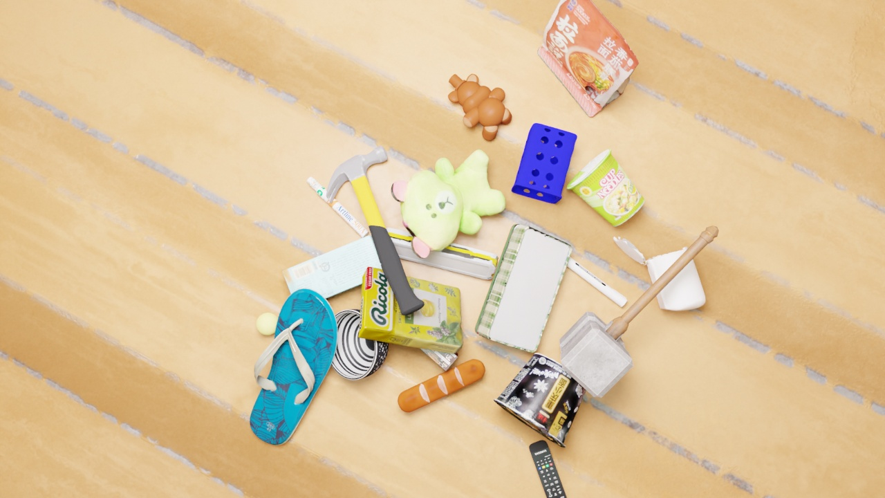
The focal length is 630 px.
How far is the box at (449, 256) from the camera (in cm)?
111.5
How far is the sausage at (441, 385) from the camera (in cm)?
111.2
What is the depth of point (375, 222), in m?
1.065
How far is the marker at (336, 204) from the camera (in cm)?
115.1
